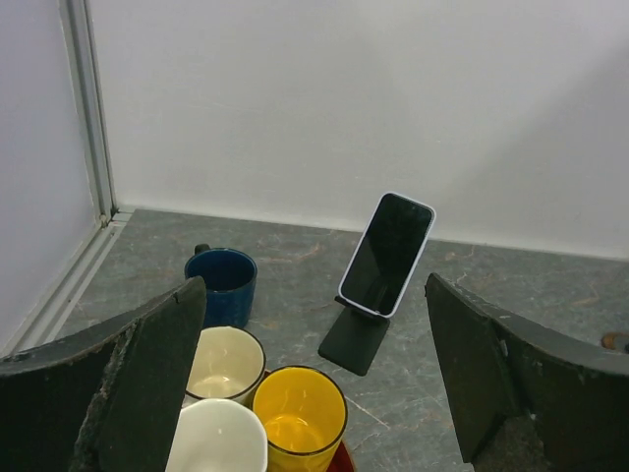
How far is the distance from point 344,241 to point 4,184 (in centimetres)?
51.6

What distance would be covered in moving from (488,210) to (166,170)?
655 millimetres

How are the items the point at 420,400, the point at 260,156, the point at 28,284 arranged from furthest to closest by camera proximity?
the point at 260,156 > the point at 28,284 > the point at 420,400

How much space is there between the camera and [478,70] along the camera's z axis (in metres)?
0.656

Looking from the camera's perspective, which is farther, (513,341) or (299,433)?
(299,433)

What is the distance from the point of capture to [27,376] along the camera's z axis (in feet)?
0.198

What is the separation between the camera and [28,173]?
0.502m

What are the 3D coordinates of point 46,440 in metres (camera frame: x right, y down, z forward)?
(-0.046, 0.034, 0.065)

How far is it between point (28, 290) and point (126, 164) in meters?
0.277

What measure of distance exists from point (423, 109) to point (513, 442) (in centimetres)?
67.7

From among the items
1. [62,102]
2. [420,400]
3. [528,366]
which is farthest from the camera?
[62,102]

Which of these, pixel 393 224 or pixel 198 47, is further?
pixel 198 47

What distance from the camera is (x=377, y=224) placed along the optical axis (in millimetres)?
485

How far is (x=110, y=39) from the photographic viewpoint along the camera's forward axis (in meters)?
0.592

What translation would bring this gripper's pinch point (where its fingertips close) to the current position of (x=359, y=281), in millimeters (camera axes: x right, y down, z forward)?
(51, 36, 332)

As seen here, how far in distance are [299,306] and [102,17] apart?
20.75 inches

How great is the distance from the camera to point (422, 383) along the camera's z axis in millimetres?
497

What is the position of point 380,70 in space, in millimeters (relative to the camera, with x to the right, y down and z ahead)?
(102, -282, 645)

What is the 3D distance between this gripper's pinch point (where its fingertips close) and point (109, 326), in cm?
7.4

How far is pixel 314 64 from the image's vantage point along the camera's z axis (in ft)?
2.075

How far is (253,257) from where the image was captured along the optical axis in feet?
2.144

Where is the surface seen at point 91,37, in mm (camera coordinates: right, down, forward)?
(-351, -308, 586)

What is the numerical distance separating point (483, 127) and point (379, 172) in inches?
8.13

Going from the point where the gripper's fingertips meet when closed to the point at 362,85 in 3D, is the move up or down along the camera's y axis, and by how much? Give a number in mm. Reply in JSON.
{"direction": "up", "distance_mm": 279}

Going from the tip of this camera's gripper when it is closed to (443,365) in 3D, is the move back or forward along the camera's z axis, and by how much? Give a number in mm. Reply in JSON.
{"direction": "back", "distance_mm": 19}

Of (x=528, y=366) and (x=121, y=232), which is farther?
(x=121, y=232)

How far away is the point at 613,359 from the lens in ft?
0.232
